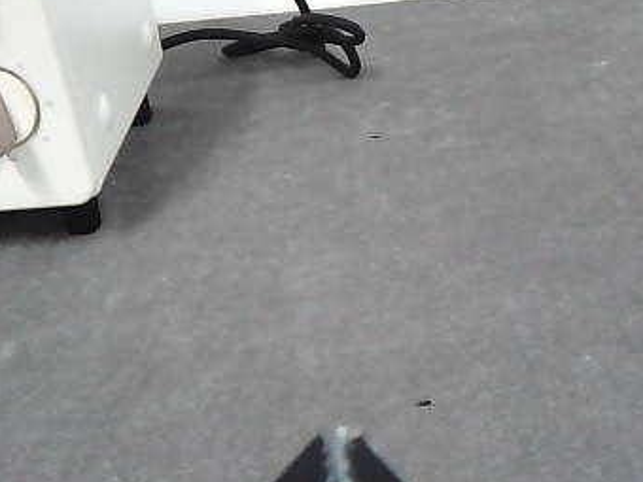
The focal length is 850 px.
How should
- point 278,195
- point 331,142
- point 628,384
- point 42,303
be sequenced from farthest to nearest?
point 331,142, point 278,195, point 42,303, point 628,384

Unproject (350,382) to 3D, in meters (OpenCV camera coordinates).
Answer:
(0.011, 0.054, 0.323)

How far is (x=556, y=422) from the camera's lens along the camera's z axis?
0.295 metres

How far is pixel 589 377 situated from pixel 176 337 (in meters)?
0.167

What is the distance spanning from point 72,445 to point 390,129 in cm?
29.6

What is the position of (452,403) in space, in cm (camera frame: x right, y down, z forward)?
(4.8, 6.0, 30.8)

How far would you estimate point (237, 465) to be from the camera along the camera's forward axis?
29.1cm

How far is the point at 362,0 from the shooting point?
2.537ft

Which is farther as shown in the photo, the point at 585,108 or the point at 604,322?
the point at 585,108

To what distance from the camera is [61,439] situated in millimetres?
311

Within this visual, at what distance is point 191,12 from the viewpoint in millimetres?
776

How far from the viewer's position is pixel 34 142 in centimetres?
39.4

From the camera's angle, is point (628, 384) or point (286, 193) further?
point (286, 193)

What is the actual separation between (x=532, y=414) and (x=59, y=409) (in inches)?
6.98

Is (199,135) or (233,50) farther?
(233,50)

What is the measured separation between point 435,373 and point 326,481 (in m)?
0.221

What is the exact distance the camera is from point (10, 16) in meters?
0.366

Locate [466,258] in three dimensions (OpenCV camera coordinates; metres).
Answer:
(0.067, 0.008, 0.393)

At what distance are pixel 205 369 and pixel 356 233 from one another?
117 millimetres

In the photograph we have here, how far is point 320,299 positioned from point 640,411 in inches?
5.56

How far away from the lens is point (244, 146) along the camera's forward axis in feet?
1.723

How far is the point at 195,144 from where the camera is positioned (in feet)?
1.752

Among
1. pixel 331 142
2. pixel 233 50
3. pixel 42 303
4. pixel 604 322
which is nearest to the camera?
pixel 604 322
